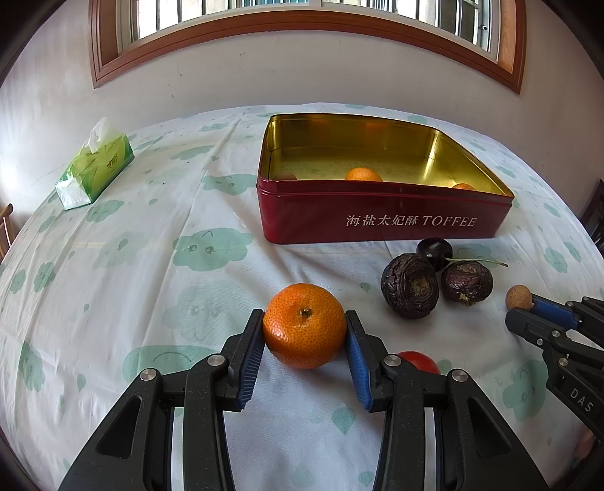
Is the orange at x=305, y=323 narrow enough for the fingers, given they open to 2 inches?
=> yes
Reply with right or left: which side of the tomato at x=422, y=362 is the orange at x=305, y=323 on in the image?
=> left
